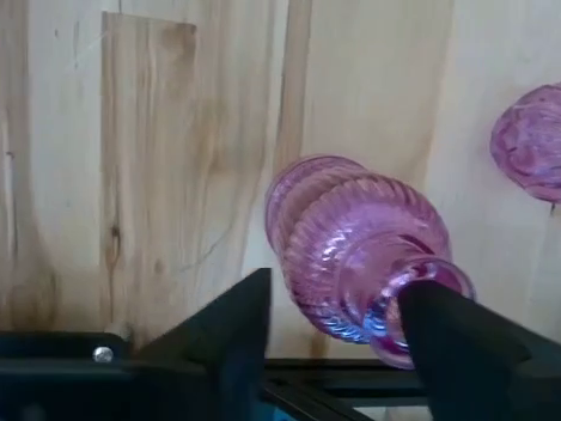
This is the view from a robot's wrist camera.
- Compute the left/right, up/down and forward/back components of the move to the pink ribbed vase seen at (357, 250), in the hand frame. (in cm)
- Right by 0.4 centimetres, then up by 1.1 centimetres, then forward by 0.1 centimetres.
